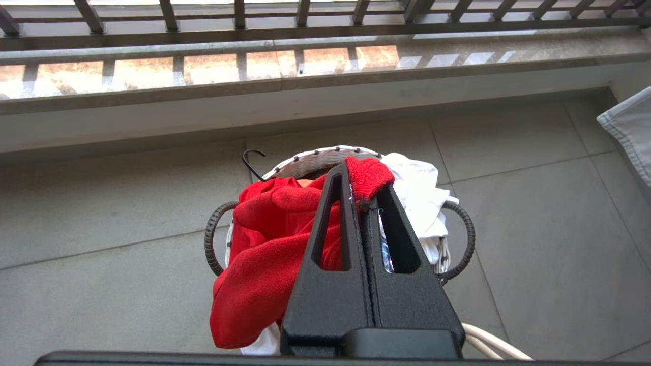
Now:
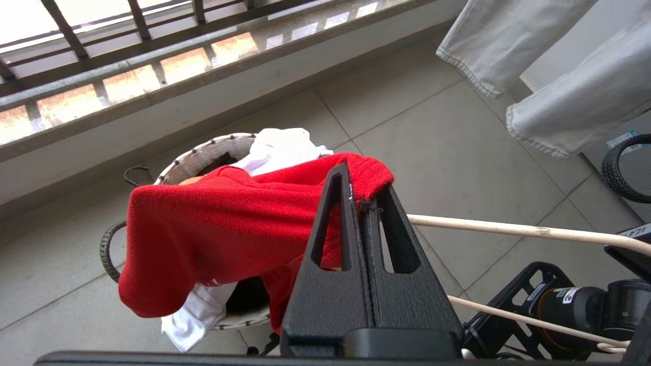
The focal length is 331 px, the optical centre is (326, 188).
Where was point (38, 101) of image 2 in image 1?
[185, 57]
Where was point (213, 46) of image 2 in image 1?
[358, 49]
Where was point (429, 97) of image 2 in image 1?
[545, 164]
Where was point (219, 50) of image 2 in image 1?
[361, 55]
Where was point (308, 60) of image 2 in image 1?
[438, 89]
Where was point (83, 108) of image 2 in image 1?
[221, 74]
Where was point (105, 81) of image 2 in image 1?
[248, 55]
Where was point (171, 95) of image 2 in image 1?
[302, 86]
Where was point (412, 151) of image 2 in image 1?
[511, 216]
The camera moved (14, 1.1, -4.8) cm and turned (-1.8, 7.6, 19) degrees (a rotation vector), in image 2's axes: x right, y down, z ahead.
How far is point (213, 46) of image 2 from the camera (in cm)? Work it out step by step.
Same point in image 1: (358, 49)
Lens distortion: small
Corrected for the turn = (358, 49) rotated by (1.8, -7.6, -19) degrees = (265, 40)
Shift in x = 265 − 213 = 52 px
Pixels from centre = 265 − 326 = -61 px
Depth = (focal length × move right − pixels from centre × move ahead) ÷ shift = (331 × 14 − (-61) × (-4.8)) ÷ 52 = (4634 − 292.8) ÷ 52 = 4341.2 ÷ 52 = 83.5 cm
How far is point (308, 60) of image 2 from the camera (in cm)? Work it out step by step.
Same point in image 1: (438, 89)
Lens distortion: small
Corrected for the turn = (438, 89) rotated by (1.8, -7.6, -19) degrees = (354, 57)
Shift in x = 354 − 308 = 46 px
Pixels from centre = 354 − 326 = 28 px
Depth = (focal length × move right − pixels from centre × move ahead) ÷ shift = (331 × 14 − 28 × (-4.8)) ÷ 46 = (4634 − (-134.4)) ÷ 46 = 4768.4 ÷ 46 = 103.7 cm
